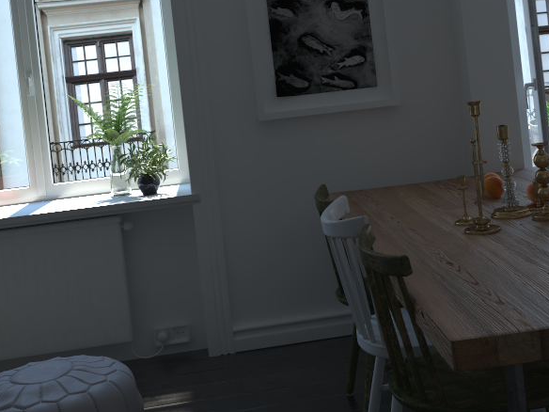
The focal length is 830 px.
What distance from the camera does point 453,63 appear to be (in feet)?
13.0

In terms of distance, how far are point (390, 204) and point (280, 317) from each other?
1038 mm

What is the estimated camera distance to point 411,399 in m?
2.10

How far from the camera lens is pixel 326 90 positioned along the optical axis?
395cm

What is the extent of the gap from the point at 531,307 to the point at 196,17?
99.1 inches

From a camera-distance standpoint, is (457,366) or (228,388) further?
(228,388)

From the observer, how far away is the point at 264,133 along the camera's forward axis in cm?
397

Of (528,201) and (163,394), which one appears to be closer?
(528,201)

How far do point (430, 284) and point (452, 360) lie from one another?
43cm

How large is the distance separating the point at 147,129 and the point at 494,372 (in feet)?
8.82

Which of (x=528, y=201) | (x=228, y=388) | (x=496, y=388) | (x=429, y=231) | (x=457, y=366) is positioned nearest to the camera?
(x=457, y=366)

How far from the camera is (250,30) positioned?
12.7 ft

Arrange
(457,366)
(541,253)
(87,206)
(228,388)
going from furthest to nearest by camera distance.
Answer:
1. (87,206)
2. (228,388)
3. (541,253)
4. (457,366)

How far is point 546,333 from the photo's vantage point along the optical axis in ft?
5.37

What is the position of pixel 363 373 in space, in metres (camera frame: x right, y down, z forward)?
(0.38, 0.69, 3.59)

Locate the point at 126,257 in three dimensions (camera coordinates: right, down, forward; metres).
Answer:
(-0.71, 0.24, 4.13)

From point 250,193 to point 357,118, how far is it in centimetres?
62

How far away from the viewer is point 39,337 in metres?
4.08

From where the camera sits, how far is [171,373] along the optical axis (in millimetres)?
3922

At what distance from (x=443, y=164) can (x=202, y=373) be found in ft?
4.86

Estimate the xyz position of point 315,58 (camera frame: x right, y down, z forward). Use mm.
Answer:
(194, -703, 3929)

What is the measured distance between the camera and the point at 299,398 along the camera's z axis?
11.2 feet

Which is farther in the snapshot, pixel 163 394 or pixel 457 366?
pixel 163 394
